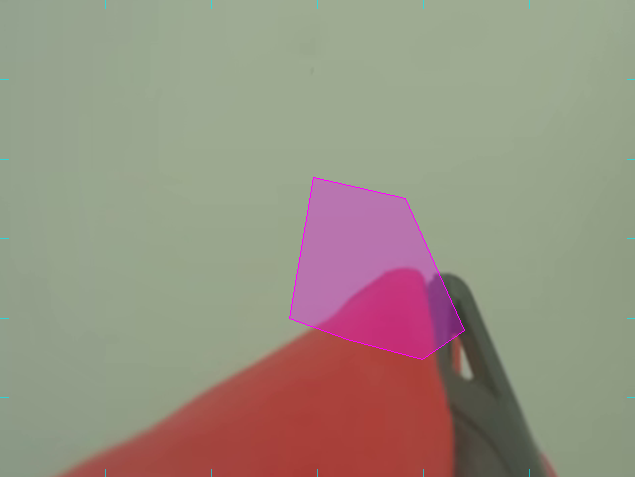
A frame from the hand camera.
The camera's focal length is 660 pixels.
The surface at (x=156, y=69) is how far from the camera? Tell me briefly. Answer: Somewhere near 0.452 meters.
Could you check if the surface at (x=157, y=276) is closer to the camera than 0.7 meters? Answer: Yes
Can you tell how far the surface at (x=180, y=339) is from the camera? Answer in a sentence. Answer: It's roughly 0.486 meters from the lens.
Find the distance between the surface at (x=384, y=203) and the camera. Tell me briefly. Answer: 0.482 meters.
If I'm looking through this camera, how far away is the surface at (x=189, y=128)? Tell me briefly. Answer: 0.462 meters from the camera.
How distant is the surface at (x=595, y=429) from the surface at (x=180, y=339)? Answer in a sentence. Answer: My estimate is 0.351 meters.
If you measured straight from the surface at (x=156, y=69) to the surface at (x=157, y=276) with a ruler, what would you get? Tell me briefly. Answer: About 0.135 meters apart.
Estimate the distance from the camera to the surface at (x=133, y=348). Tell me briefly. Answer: Looks like 0.483 meters.
